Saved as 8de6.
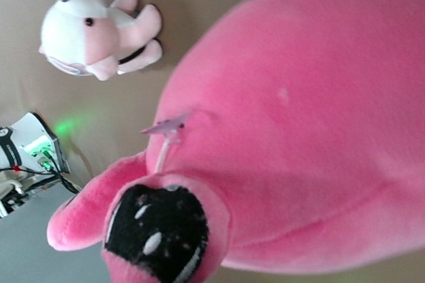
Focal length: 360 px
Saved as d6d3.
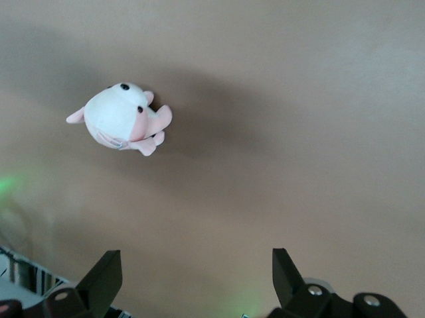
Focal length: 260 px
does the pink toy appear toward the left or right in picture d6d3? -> Left.
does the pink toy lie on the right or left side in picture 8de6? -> Left.
